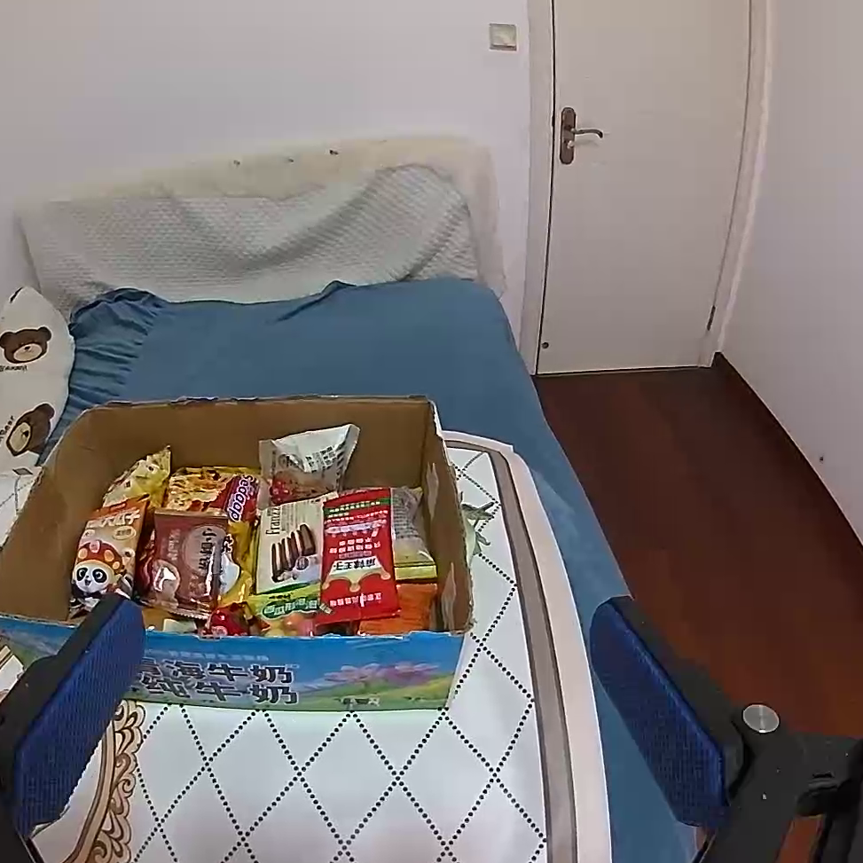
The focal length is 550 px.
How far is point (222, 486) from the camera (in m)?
0.523
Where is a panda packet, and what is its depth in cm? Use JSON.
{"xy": [102, 555], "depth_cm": 44.5}
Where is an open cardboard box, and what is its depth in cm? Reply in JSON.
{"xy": [32, 514], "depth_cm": 40.0}
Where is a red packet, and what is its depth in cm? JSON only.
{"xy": [359, 551], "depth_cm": 43.7}
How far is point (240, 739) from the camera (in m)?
0.360
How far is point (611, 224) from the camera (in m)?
1.587
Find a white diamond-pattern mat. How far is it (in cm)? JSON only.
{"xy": [369, 798], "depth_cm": 32.3}
